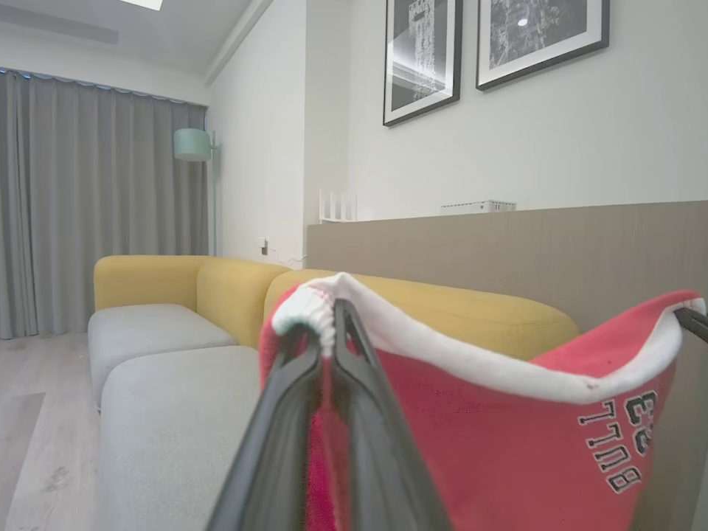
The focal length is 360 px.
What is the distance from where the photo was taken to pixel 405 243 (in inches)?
51.68

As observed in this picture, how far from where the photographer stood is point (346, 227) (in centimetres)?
160.1

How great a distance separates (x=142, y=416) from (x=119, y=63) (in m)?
3.343

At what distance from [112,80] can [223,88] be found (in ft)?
3.153

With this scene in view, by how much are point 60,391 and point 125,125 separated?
2.380 meters

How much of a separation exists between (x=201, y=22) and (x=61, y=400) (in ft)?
8.910

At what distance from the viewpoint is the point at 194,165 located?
11.156 feet

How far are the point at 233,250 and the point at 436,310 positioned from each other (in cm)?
230.8

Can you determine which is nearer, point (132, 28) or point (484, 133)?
point (484, 133)

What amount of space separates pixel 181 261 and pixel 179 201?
1.011 m

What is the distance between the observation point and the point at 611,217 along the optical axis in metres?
0.809

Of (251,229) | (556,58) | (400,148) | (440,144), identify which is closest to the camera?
(556,58)

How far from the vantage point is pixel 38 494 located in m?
0.954

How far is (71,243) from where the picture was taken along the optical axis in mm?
2779

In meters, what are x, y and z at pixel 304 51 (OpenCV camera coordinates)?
(-0.253, -1.107, 1.873)

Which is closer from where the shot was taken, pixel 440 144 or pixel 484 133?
pixel 484 133

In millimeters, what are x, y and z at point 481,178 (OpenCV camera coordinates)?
(467, -322, 1382)

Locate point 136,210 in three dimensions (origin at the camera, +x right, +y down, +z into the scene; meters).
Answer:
(-1.951, -0.498, 3.081)

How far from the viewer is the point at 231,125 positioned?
284.6cm

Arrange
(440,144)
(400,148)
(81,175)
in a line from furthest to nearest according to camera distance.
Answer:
(81,175) > (400,148) > (440,144)

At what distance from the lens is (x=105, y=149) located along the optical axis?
292.9cm

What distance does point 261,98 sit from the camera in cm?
233.4

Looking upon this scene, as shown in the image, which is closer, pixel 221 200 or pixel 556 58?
pixel 556 58
